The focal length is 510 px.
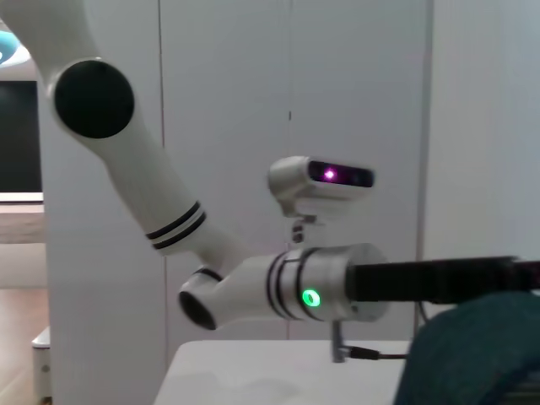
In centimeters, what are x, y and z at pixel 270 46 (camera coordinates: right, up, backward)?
(-1.4, 43.1, -140.7)

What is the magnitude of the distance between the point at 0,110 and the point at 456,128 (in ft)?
8.247

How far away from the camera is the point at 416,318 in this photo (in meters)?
1.403

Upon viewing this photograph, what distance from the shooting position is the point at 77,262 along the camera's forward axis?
1436 millimetres

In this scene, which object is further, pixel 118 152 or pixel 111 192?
pixel 111 192

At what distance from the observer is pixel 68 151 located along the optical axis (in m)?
1.413

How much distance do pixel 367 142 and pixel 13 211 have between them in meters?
2.257

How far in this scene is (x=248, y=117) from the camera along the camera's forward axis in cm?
141.9

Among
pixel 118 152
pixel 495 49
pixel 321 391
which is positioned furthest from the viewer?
pixel 495 49

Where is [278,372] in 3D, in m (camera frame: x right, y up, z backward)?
(0.003, -0.214, -0.650)

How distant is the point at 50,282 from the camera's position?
1.445 m

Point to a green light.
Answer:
(312, 297)

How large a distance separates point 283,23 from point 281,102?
0.213m

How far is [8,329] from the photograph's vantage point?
240.3 cm

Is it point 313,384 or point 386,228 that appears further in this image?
point 386,228

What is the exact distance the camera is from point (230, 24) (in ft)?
4.639

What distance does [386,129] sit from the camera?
4.566 ft

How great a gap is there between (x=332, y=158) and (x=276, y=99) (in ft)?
0.736
